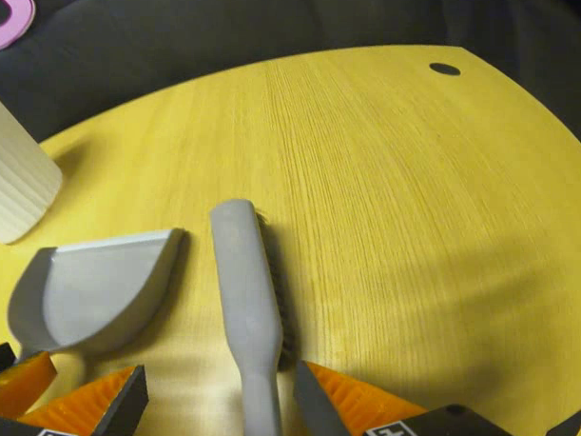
| additional distance the spot at pixel (252, 168) beyond the spot at pixel (370, 257) | 7.7 centimeters |
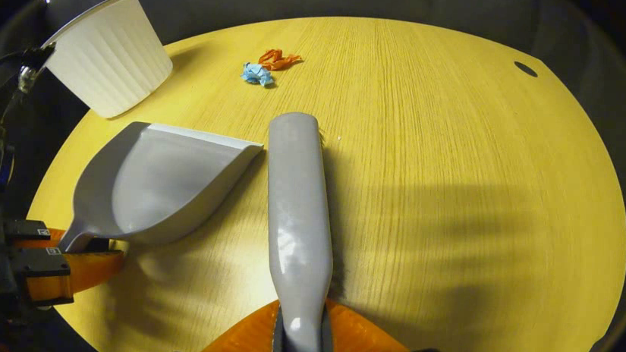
| additional distance the dustpan seen at (156, 180) beyond the grey broom seen at (297, 211) | 10.0 centimeters |
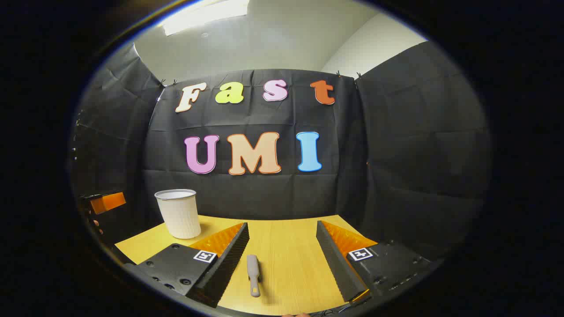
| additional distance the spot at pixel (335, 101) beyond the yellow wooden desktop seen at (282, 246) | 50.7 centimeters |
